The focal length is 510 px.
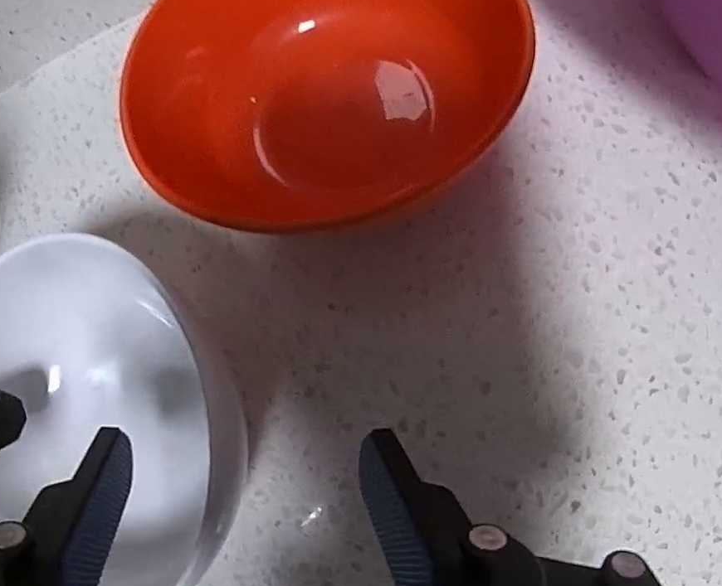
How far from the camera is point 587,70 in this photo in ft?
0.45

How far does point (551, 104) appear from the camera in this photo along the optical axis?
13.7cm

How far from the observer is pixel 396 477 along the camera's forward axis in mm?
96

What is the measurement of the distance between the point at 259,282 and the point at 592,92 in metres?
0.12

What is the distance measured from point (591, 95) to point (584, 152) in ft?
0.07

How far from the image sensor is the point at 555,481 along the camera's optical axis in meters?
0.12

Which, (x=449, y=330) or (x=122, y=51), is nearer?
(x=449, y=330)

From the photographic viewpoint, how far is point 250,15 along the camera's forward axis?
0.14 metres

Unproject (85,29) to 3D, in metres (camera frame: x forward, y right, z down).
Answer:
(0.179, -0.116, -0.122)

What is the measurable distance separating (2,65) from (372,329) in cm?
21.3

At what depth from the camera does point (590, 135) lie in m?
0.13

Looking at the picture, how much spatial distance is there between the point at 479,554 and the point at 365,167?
10.5 centimetres

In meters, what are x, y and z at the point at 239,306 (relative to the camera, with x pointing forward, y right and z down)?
(0.143, -0.035, 0.004)

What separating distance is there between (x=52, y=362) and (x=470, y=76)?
155 mm

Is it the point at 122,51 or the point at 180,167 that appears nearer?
the point at 180,167

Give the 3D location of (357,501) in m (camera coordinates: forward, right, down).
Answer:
(0.124, 0.001, 0.054)

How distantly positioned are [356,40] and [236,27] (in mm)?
38

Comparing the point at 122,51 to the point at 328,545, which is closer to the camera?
the point at 328,545

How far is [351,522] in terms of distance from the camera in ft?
0.40

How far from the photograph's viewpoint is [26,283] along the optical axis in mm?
121

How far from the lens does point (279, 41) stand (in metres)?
0.15
